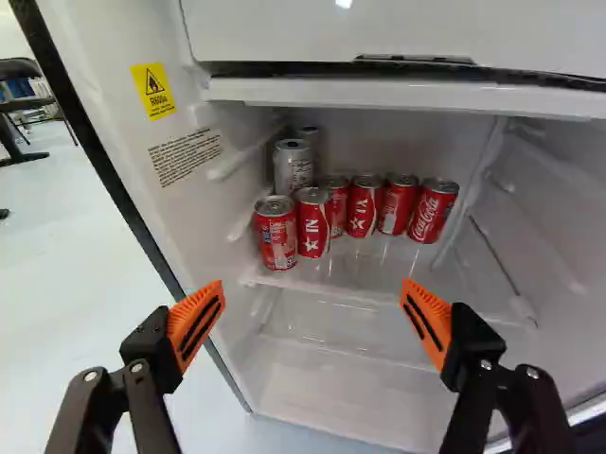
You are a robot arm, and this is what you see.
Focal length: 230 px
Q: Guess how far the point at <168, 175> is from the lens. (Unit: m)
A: Roughly 0.183 m.
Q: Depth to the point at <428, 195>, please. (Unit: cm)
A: I'd say 34.6 cm.
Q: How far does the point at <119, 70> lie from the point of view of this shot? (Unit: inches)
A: It's about 5.3 in away.
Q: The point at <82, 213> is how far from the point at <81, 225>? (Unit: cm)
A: Roughly 15.1 cm.
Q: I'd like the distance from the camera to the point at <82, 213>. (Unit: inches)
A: Looks like 46.7 in.
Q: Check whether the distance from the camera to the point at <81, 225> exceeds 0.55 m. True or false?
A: true
